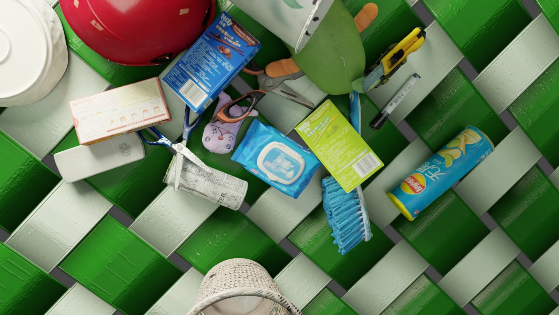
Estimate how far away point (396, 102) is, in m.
0.76
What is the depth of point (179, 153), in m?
0.69
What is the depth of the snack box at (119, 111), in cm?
68.8
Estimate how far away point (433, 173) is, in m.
0.75
